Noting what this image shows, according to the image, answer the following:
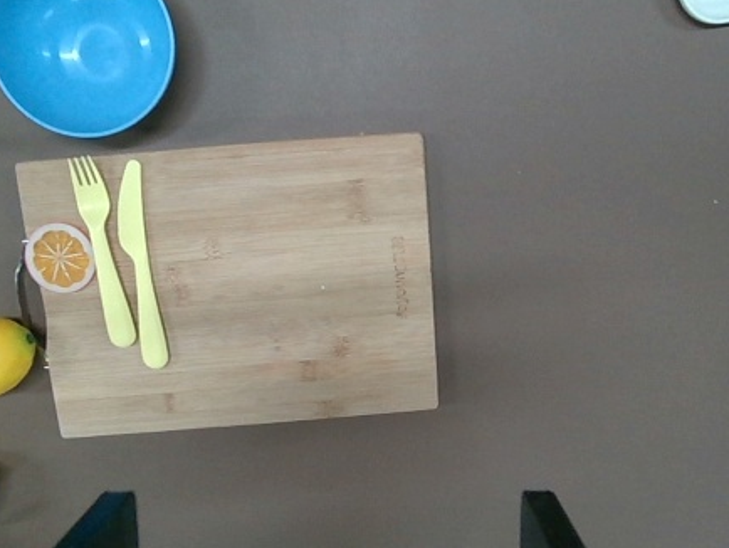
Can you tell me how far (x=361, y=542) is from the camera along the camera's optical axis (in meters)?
0.60

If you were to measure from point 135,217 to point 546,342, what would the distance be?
36.5 cm

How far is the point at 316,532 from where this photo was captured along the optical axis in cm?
60.2

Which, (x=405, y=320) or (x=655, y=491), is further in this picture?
(x=655, y=491)

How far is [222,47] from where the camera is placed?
1.701 feet

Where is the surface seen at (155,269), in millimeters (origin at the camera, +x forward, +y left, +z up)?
(538, 172, 4)

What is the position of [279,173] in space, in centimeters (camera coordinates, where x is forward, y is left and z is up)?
(52.7, 6.9, 8.1)

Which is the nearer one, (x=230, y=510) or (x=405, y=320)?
(x=405, y=320)

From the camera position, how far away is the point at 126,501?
14.7 cm

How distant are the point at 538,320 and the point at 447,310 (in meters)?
0.08

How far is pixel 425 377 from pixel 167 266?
0.24 m

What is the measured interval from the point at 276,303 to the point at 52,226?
0.19 metres

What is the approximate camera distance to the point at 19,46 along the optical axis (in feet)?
1.57

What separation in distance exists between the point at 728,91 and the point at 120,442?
0.60 meters

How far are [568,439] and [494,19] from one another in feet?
1.22

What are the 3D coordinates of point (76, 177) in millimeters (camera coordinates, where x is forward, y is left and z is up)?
(519, 230, 77)

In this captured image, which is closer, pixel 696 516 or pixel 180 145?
pixel 180 145

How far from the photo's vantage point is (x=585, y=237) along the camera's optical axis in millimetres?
556

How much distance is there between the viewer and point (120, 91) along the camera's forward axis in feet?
1.68

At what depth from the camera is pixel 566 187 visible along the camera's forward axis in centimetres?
54.8

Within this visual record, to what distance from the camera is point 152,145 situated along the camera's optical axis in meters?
0.53
